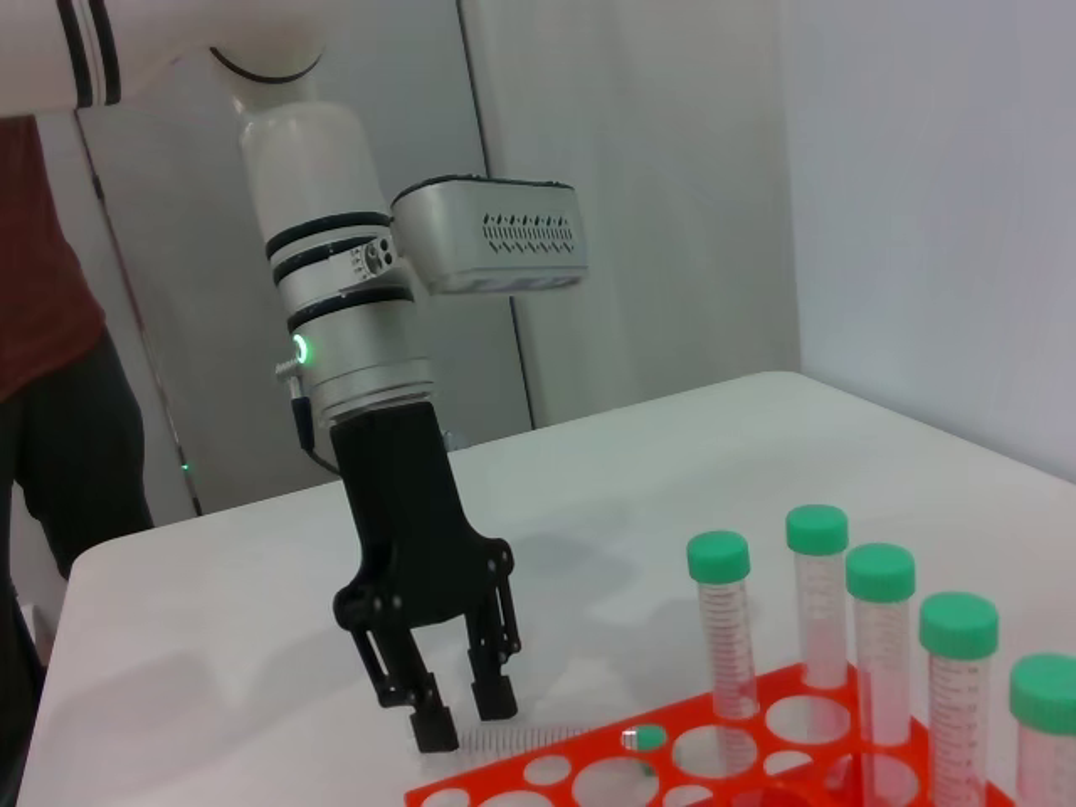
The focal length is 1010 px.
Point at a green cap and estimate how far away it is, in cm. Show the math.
Pixel: (1044, 680)
Opposite edges: (1043, 654), (1043, 730)
Apparent size = 730 − 654 = 76 px
True size ≈ 2.0 cm
Depth = focal length × true size ÷ apparent size = 1010 × 2.0 ÷ 76 = 26.6 cm
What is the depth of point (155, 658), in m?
0.59
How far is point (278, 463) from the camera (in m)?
2.42
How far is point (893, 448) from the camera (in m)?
0.73
